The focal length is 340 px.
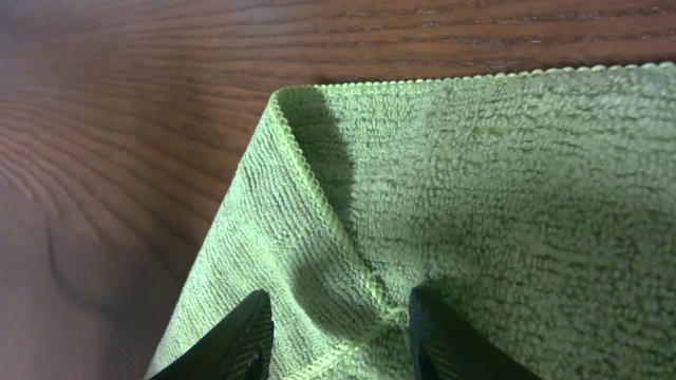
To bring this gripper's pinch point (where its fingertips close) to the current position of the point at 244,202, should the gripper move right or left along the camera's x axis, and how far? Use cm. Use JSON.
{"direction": "left", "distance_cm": 3.2}

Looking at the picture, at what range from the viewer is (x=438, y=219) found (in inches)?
3.56

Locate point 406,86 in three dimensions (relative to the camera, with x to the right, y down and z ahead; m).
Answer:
(0.022, -0.032, 0.105)

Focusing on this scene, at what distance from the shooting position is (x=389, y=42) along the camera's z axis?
112 mm

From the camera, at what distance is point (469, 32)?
98 millimetres

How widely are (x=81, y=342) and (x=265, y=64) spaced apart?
203 mm

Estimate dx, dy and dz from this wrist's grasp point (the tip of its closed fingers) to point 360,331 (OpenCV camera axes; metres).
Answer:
(0.008, 0.007, 0.004)

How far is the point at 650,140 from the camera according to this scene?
0.071 meters

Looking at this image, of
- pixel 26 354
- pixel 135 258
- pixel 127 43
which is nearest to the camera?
pixel 135 258

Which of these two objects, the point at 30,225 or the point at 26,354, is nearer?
the point at 26,354

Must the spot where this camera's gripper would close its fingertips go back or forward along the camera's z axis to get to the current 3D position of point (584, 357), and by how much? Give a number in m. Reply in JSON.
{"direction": "back", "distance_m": 0.020}

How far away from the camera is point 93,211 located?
8.59 inches

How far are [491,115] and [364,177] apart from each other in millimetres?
39

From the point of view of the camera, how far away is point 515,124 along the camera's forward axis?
0.281ft

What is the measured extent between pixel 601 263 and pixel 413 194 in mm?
45

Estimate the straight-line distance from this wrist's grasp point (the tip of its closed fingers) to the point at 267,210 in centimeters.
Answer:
4.1

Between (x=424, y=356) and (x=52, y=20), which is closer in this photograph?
(x=424, y=356)

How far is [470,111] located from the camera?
9.3 centimetres

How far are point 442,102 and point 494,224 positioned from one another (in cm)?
3.7

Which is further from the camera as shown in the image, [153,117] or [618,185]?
[153,117]

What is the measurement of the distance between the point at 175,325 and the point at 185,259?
1.15 inches

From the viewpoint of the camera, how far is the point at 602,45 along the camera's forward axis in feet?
0.262

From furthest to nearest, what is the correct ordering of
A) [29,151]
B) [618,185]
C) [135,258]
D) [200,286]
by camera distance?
[29,151]
[135,258]
[200,286]
[618,185]

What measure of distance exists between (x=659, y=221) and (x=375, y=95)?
7.6 cm

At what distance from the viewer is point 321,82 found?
126 millimetres

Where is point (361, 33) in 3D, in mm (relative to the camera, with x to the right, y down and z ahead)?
(9, -54, 119)

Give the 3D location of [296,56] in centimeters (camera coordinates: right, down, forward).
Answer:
(-1.5, -5.2, 13.4)
